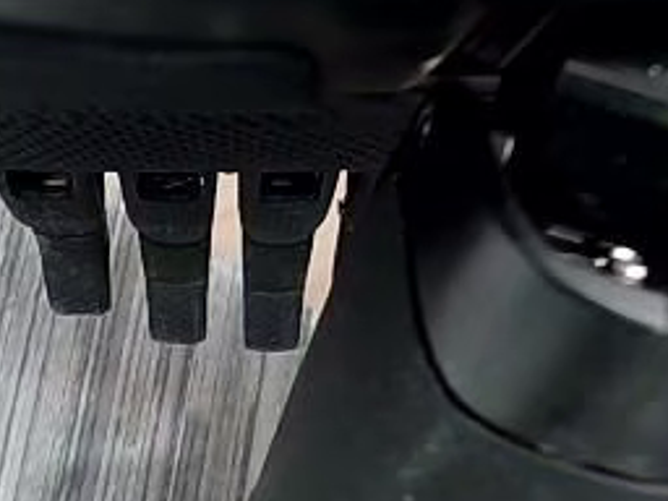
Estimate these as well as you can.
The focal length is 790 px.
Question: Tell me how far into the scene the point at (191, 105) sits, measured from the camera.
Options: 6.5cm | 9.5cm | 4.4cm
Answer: 6.5cm

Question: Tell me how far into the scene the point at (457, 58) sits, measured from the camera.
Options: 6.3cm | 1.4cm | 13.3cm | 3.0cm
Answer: 6.3cm

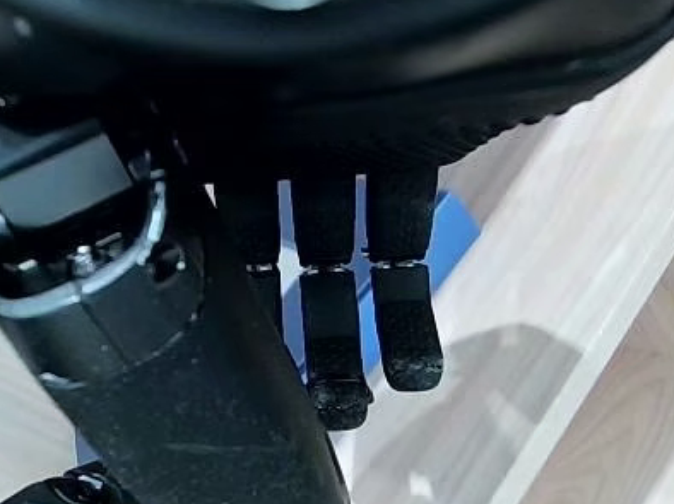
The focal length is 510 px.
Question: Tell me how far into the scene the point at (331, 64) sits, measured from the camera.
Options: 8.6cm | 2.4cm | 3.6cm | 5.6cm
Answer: 5.6cm

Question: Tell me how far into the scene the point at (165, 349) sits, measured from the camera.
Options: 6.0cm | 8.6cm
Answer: 6.0cm

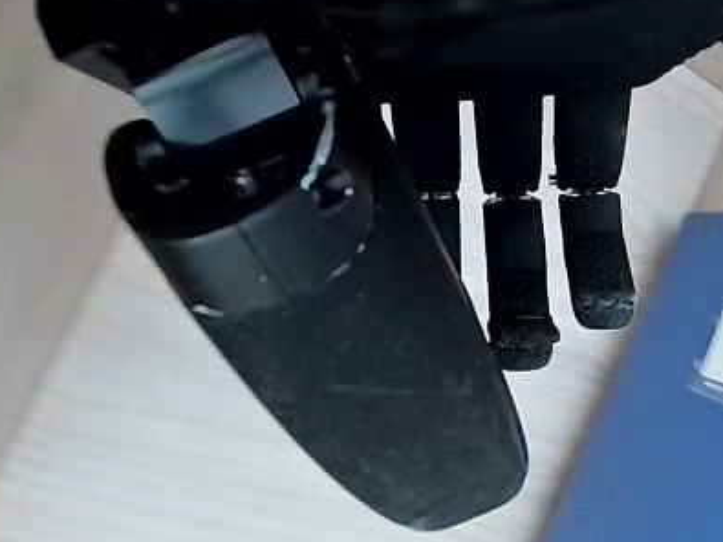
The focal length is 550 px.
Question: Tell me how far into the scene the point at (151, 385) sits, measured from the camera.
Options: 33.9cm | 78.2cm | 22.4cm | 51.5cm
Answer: 33.9cm

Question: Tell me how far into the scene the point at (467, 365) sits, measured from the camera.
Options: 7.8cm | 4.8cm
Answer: 7.8cm

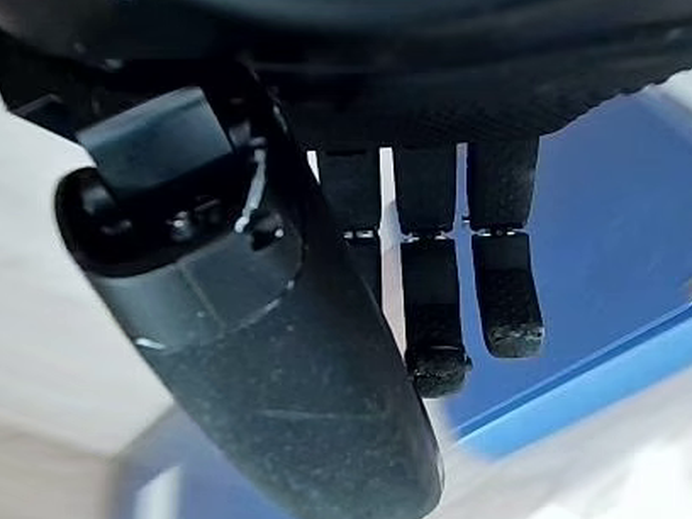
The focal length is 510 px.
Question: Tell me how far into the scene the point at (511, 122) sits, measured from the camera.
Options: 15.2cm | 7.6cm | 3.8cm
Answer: 7.6cm

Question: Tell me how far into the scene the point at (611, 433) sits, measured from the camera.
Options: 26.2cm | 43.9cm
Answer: 26.2cm

